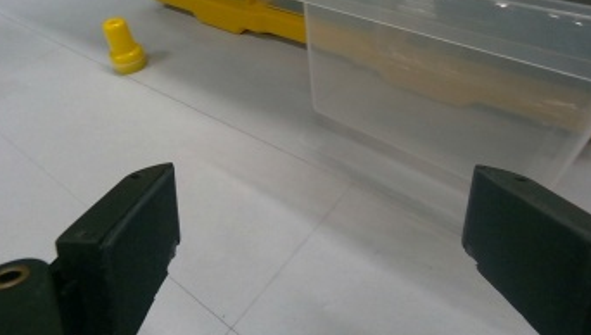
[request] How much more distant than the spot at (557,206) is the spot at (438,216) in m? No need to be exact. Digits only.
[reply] 0.11
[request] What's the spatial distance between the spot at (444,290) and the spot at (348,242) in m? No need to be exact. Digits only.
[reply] 0.05
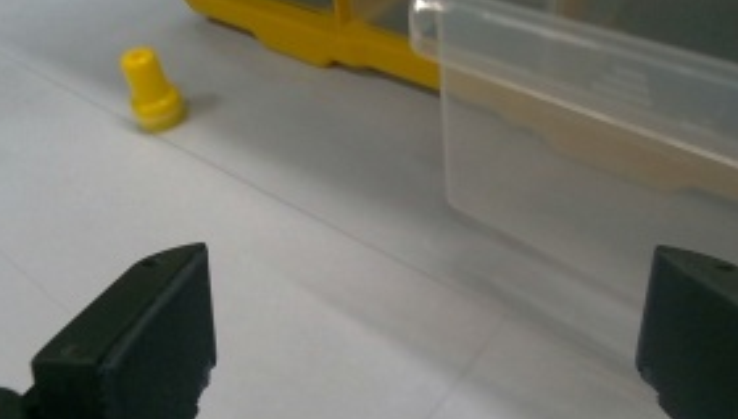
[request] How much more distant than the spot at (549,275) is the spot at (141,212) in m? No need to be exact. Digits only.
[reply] 0.05
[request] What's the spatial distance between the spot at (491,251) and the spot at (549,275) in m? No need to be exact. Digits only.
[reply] 0.02
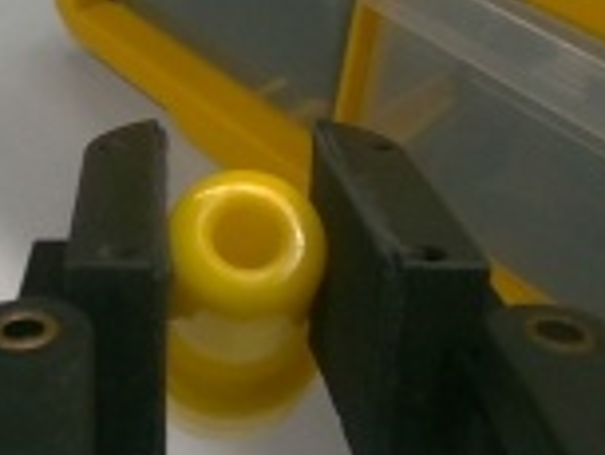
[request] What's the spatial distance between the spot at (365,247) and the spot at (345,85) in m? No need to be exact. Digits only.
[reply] 0.17
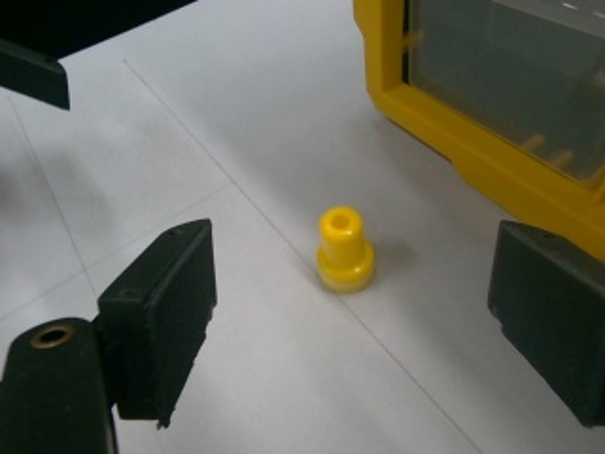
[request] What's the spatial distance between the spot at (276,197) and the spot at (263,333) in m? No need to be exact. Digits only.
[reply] 0.08
